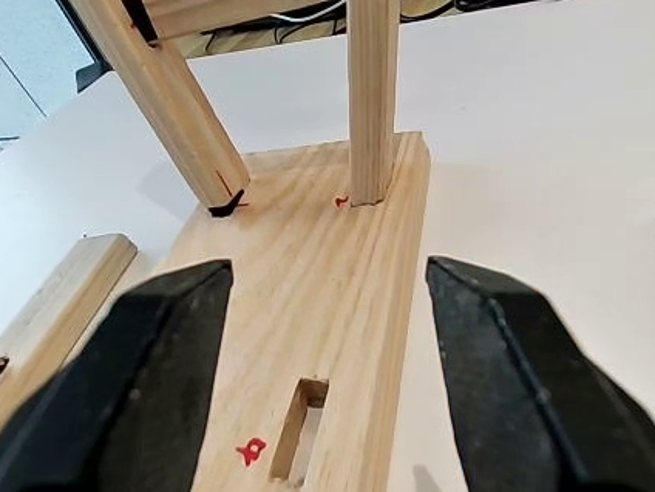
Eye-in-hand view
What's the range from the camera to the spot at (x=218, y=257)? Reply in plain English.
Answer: Seen from the camera, the spot at (x=218, y=257) lies at a depth of 25.0 cm.
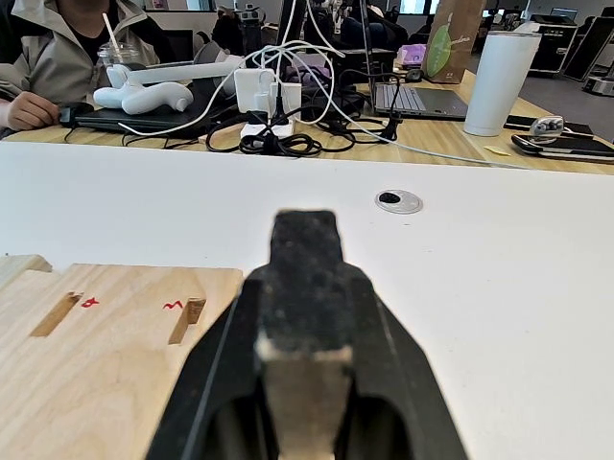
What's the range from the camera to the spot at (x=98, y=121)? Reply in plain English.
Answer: Seen from the camera, the spot at (x=98, y=121) lies at a depth of 57.8 cm.
